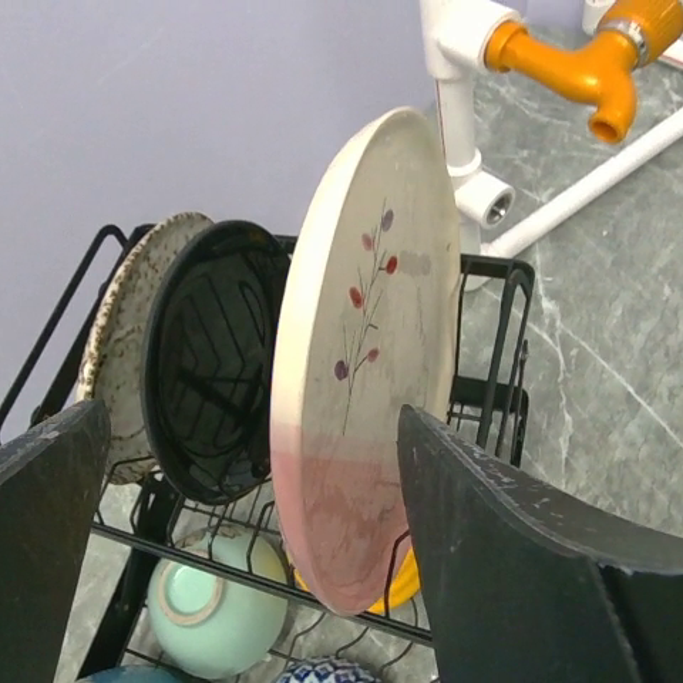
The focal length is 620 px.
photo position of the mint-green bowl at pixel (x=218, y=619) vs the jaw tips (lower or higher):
lower
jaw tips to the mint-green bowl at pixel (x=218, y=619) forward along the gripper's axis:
5 centimetres
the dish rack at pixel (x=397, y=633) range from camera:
27 centimetres
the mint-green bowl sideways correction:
left: 4 centimetres
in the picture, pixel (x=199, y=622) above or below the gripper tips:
below
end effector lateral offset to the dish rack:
right: 6 centimetres
